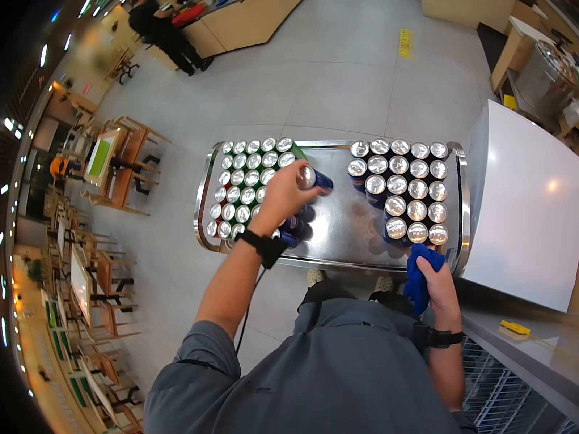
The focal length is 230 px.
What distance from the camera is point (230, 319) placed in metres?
0.360

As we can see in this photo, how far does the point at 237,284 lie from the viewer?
0.372 metres

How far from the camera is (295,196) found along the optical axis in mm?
431

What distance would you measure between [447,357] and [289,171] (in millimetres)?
478

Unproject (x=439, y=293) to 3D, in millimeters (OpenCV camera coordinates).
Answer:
(277, 146, 333)

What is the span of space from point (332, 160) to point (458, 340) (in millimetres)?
668

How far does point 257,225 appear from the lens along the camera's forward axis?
41.1 cm

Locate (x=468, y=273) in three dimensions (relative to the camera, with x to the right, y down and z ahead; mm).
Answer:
(460, 148, 433)

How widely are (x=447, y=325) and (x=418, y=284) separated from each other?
0.107 metres

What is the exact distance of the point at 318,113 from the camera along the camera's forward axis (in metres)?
1.664

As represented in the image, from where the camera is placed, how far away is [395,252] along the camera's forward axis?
0.627m

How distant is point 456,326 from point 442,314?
0.040 metres

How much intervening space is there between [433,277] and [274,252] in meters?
0.322

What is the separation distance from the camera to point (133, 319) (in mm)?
2303

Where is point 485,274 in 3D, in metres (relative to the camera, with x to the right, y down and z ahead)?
(0.507, 0.150, 0.405)

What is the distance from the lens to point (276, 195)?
0.416 m

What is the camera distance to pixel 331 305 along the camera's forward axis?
568mm
